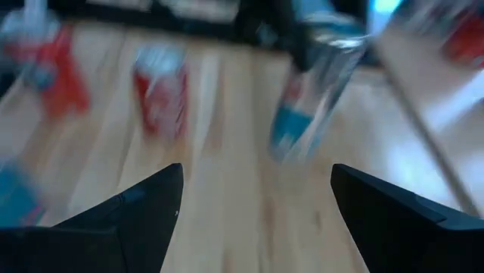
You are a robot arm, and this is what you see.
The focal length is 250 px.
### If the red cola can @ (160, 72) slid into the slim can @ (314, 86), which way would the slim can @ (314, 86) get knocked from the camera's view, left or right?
Right

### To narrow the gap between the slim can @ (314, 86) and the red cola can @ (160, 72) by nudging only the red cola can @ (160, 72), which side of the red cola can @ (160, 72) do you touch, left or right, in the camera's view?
Left

